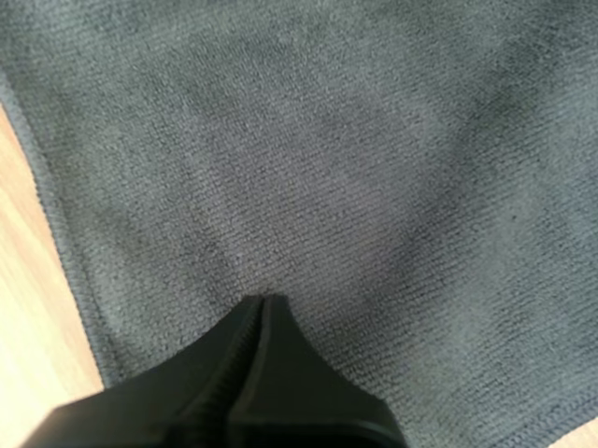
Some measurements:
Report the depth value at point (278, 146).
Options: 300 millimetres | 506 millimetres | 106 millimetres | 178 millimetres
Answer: 178 millimetres
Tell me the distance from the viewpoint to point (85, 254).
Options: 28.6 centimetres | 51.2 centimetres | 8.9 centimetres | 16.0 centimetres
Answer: 16.0 centimetres
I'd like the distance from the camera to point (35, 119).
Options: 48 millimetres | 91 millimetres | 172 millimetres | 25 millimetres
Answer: 172 millimetres
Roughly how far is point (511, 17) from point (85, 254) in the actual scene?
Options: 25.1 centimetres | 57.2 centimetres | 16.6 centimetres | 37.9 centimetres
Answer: 25.1 centimetres
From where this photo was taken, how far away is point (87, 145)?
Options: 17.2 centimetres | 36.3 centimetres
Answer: 17.2 centimetres
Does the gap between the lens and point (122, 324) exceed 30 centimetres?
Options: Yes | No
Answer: No
